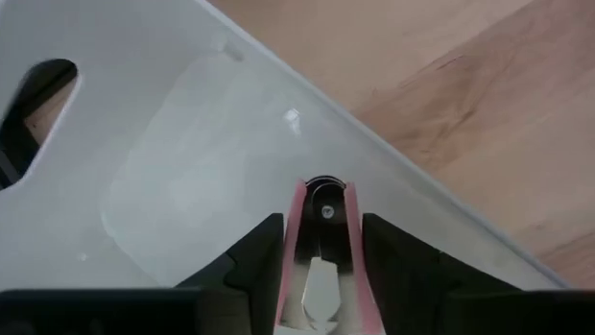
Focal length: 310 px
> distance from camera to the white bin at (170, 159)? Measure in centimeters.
Approximately 15.7 cm.
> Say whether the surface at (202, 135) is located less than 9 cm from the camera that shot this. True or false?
False.
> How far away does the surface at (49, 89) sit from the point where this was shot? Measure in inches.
Approximately 6.5 in.
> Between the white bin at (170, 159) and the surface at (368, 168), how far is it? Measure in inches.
Approximately 3.9 in.
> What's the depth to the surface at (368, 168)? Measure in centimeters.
Approximately 14.8 cm.
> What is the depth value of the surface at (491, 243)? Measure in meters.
Approximately 0.145 m.
